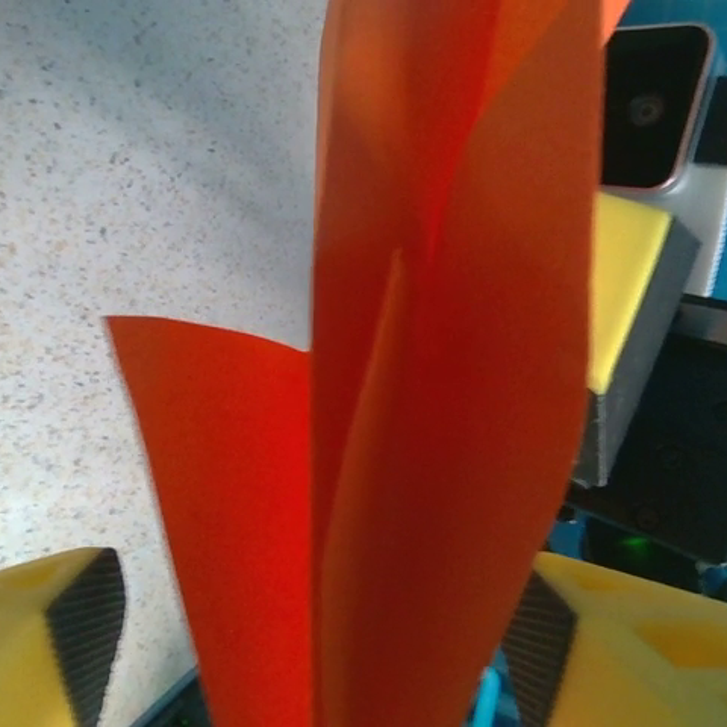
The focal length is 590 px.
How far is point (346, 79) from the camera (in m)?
0.079
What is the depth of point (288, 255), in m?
0.472
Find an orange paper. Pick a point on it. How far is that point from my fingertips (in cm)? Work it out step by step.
Where the fingertips would meet: pixel (309, 579), depth ≈ 9.3 cm
Orange paper: pixel (359, 491), depth ≈ 6.9 cm
Forward = object depth - fingertip depth = 6.9 - 9.3 = -2.4 cm
Right of the fingertips ≈ 0.6 cm
Down from the fingertips ≈ -1.9 cm
Total distance = sqrt(forward^2 + right^2 + down^2) = sqrt((-2.4)^2 + 0.6^2 + (-1.9)^2) = 3.1 cm
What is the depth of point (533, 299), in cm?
6.8
